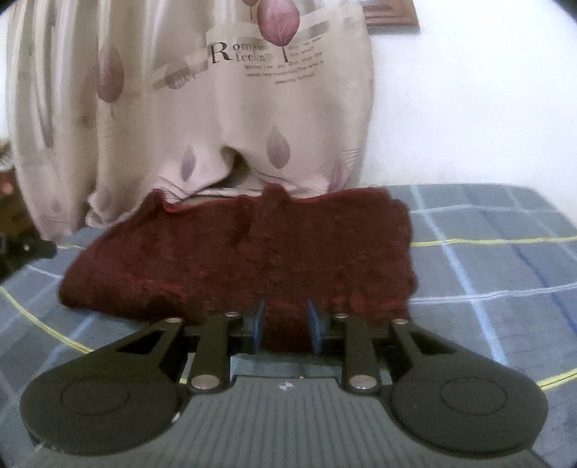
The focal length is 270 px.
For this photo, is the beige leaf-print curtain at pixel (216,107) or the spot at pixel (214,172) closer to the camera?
The beige leaf-print curtain at pixel (216,107)

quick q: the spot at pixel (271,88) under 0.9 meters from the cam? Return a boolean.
True

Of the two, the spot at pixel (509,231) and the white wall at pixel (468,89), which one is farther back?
The white wall at pixel (468,89)

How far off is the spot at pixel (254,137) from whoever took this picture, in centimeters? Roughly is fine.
Approx. 48 centimeters

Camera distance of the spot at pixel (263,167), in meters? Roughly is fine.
Approx. 0.51 meters

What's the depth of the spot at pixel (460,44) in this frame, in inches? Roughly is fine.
Approx. 12 inches

